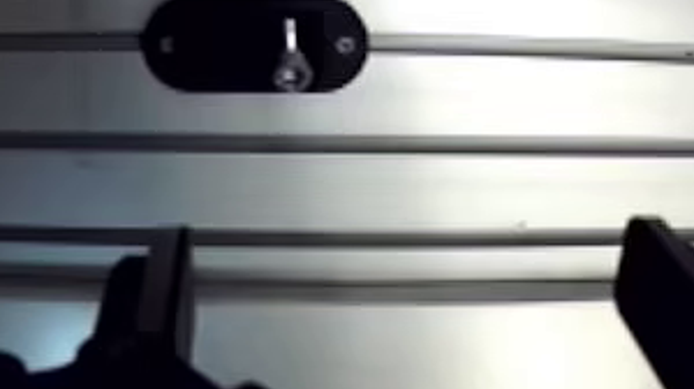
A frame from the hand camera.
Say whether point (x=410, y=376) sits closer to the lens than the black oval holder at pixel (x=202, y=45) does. nope
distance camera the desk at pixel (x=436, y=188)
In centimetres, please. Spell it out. forty-five centimetres
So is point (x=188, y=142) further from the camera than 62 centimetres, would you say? nope
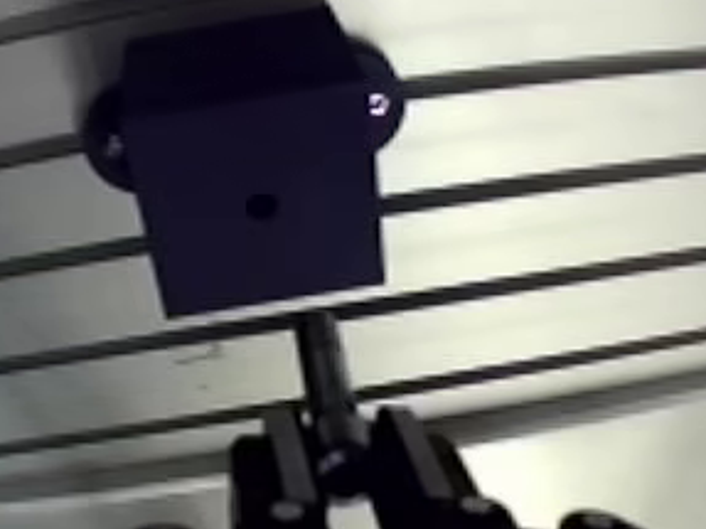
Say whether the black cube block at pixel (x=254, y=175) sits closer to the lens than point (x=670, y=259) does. yep
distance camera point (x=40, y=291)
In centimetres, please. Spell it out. thirty-eight centimetres
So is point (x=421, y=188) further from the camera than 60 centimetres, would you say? nope
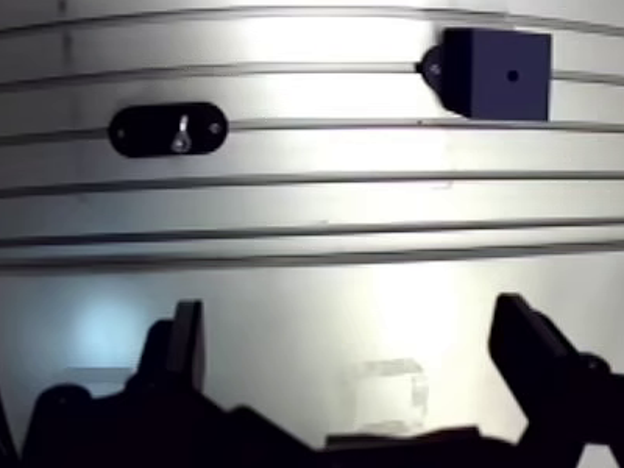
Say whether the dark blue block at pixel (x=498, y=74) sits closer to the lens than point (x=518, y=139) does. yep
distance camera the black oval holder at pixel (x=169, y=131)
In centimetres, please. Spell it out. fifty centimetres
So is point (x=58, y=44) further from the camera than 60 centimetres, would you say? nope
